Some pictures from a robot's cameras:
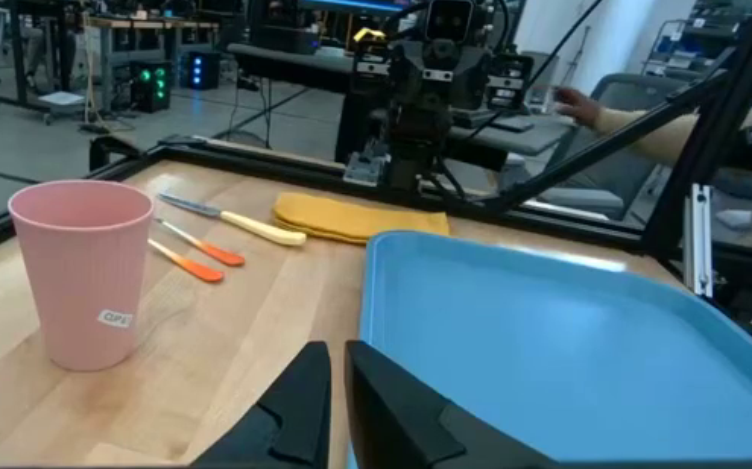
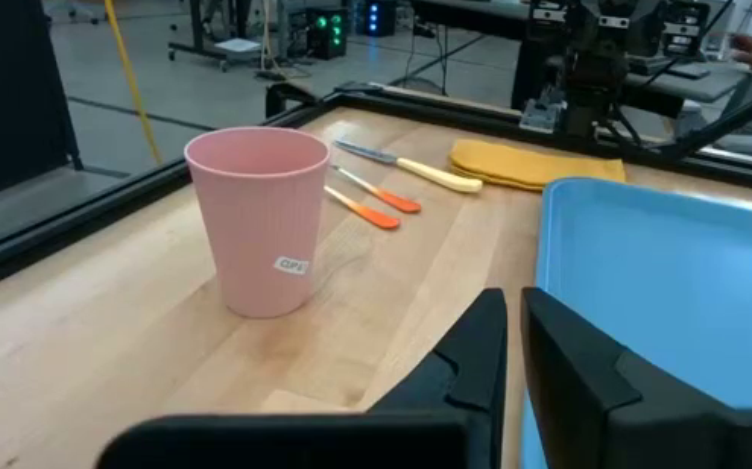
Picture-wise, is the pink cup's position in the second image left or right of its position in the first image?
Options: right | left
right

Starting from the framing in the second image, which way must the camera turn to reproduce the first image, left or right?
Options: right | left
right

